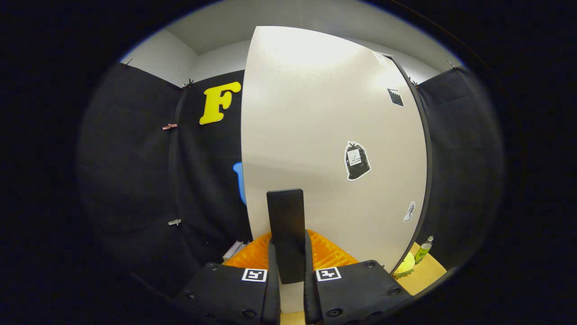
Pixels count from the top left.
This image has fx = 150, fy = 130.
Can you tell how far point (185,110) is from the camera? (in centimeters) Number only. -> 72.7
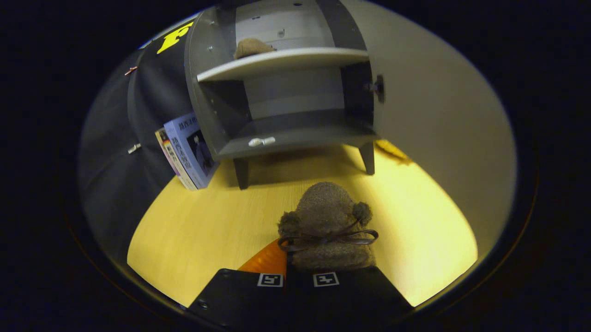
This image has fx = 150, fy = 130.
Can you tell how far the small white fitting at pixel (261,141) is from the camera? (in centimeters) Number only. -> 31.1
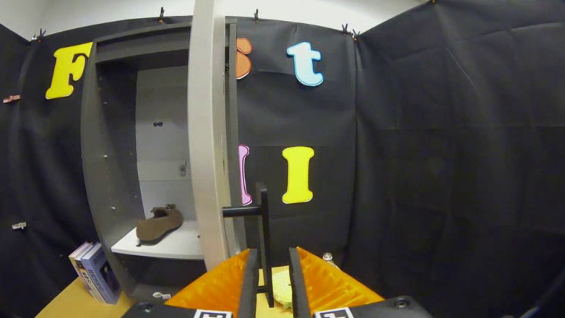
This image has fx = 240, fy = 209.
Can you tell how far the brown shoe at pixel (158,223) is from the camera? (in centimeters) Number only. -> 54.4
